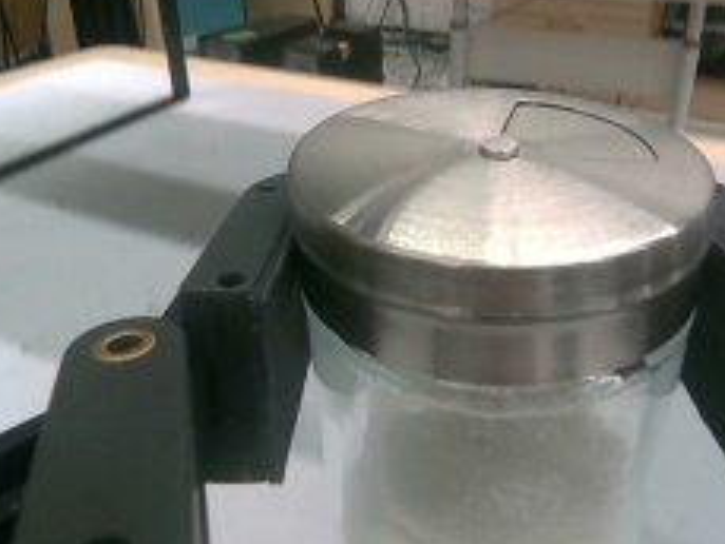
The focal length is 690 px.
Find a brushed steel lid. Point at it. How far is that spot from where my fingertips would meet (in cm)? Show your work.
Where the fingertips would meet: at (472, 220), depth ≈ 11.2 cm
Brushed steel lid: at (504, 207), depth ≈ 7.6 cm
Ahead = object depth - fingertip depth = 7.6 - 11.2 = -3.6 cm
Right of the fingertips ≈ 0.1 cm
Down from the fingertips ≈ -0.4 cm
Straight-line distance = sqrt(ahead^2 + right^2 + down^2) = sqrt((-3.6)^2 + 0.1^2 + (-0.4)^2) = 3.6 cm
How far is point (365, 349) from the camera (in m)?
0.076
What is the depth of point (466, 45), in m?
1.834
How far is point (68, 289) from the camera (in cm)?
33.9
